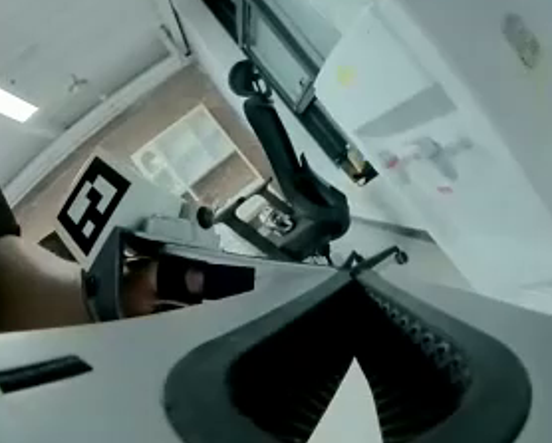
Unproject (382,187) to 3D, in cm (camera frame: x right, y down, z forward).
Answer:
(53.8, -15.7, 147.8)

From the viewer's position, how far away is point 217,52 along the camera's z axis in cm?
252.4

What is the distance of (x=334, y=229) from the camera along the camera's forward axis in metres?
1.308

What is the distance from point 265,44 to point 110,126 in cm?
233.7

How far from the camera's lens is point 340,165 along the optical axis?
72.66 inches

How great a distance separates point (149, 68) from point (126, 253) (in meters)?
3.898

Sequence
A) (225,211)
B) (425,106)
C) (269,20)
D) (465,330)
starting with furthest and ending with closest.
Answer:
(269,20), (225,211), (425,106), (465,330)

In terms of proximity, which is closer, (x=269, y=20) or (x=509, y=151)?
(x=509, y=151)

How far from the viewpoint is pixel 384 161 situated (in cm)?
41.5

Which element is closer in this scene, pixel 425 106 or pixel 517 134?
pixel 517 134

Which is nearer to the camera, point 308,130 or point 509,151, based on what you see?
point 509,151

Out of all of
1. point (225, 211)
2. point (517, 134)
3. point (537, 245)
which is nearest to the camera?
point (517, 134)

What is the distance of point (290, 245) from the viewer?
4.232 ft

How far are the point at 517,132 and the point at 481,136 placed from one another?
0.038m

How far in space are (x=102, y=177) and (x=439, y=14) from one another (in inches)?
11.79

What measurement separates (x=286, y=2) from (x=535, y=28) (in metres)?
1.664

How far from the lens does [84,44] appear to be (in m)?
2.476

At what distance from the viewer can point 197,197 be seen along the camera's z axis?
11.641ft

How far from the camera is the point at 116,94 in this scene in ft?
10.780

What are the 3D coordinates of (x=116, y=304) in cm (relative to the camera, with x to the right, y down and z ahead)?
(-8.5, 4.7, 16.5)

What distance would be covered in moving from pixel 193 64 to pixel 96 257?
3.976 meters

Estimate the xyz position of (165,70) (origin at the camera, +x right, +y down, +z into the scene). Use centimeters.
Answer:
(-143.1, -173.2, 337.5)

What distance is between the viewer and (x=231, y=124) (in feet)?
11.614
